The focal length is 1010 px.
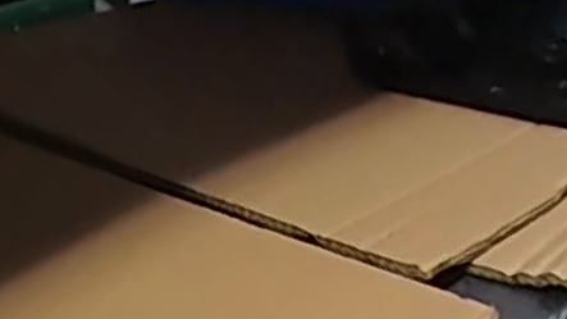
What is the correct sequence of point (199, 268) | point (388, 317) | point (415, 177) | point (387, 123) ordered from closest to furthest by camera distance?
1. point (388, 317)
2. point (199, 268)
3. point (415, 177)
4. point (387, 123)

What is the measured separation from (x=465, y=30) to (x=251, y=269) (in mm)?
374

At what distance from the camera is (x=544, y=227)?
49.5 cm

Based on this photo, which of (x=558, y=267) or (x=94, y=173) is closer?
(x=558, y=267)

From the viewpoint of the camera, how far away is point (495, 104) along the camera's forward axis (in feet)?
2.17

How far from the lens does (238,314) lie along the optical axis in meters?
0.46

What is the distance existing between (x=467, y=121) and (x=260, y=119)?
0.522 feet

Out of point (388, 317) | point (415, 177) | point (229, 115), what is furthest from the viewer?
point (229, 115)

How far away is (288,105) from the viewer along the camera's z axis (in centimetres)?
72.4

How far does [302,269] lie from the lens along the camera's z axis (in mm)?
482

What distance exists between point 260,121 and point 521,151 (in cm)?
21.1

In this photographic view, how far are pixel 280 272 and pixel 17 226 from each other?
191 millimetres

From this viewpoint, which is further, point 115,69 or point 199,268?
point 115,69

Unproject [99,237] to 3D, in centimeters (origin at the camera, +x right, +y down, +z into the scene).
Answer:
(-9.7, 4.1, 54.5)

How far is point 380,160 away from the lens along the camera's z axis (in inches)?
24.34

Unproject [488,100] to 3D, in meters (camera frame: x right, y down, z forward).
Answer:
(0.136, -0.039, 0.665)

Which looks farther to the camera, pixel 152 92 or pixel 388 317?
pixel 152 92

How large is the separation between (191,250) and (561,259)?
7.11 inches

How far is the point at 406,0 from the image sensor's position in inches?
30.70

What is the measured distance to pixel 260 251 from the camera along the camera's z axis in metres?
0.50

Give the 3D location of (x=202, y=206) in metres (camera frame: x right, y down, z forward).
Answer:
(-0.043, 0.026, 0.552)

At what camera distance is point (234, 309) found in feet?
1.52

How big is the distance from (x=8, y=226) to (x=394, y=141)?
238 mm
